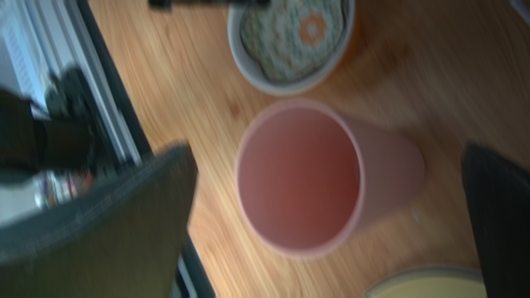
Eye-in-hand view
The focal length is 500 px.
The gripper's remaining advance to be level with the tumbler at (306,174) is 10 centimetres.
